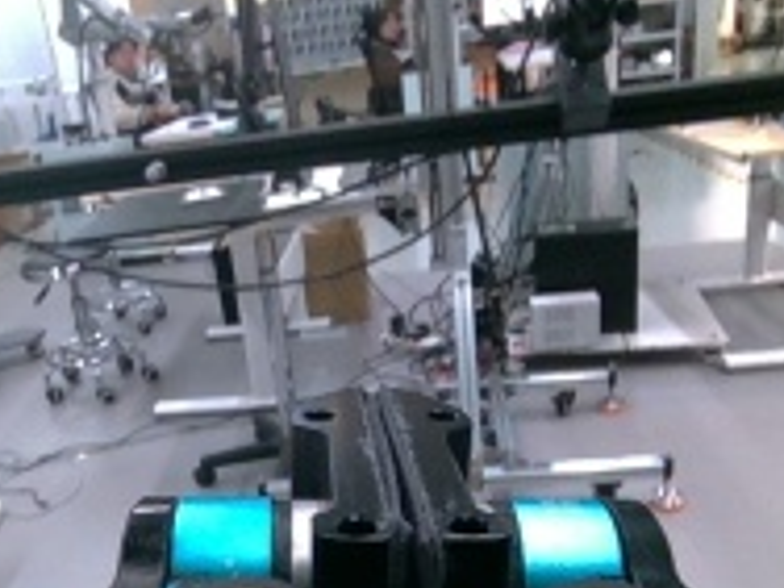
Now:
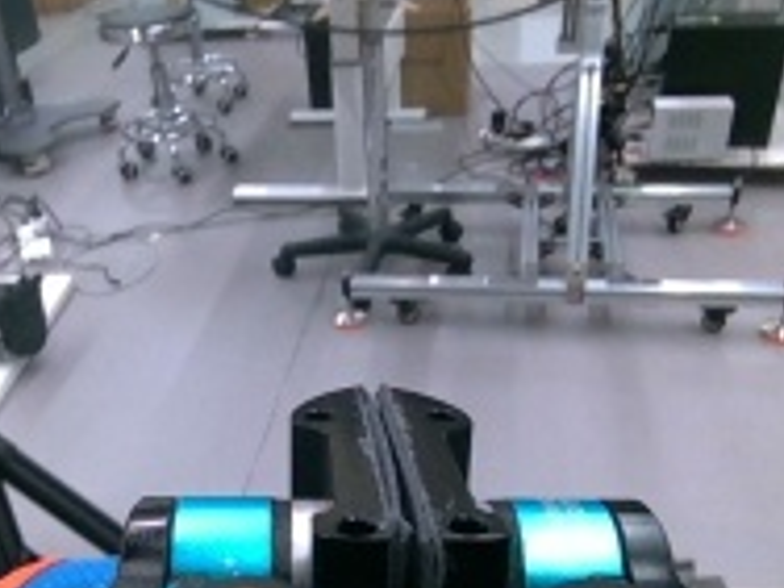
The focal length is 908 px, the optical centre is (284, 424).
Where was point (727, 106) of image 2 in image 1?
[594, 299]
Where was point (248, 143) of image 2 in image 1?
[167, 361]
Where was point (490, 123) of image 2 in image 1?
[389, 327]
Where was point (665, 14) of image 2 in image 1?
[529, 225]
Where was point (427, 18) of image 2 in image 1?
[322, 239]
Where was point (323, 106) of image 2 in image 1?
[234, 322]
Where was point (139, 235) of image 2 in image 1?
[66, 456]
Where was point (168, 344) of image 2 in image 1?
[96, 560]
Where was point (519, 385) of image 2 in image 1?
hidden
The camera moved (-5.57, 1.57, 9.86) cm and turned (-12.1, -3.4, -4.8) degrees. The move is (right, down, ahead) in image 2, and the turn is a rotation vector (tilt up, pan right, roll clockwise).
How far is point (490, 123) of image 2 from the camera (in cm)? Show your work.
Match in image 1: (389, 327)
Lens distortion: small
With the camera's turn undone = (389, 327) rotated by (12.1, 3.4, 4.8) degrees = (467, 136)
Disparity in x = 467 − 490 = -23 px
Pixels from centre = 467 − 284 = 183 px
Depth = (focal length × move right − pixels from centre × move ahead) / disparity = (908 × (-5.57) − 183 × 9.86) / (-23) = (-5057.56 − 1804.38) / (-23) = -6861.94 / (-23) = 298.3 cm
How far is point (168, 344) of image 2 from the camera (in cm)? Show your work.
Match in image 1: (96, 560)
Lens distortion: small
With the camera's turn undone = (96, 560) rotated by (12.1, 3.4, 4.8) degrees = (150, 353)
Disparity in x = 150 − 168 = -18 px
Pixels from centre = 150 − 284 = -134 px
Depth = (focal length × move right − pixels from centre × move ahead) / disparity = (908 × (-5.57) − (-134) × 9.86) / (-18) = (-5057.56 − (-1321.24)) / (-18) = -3736.32 / (-18) = 207.6 cm
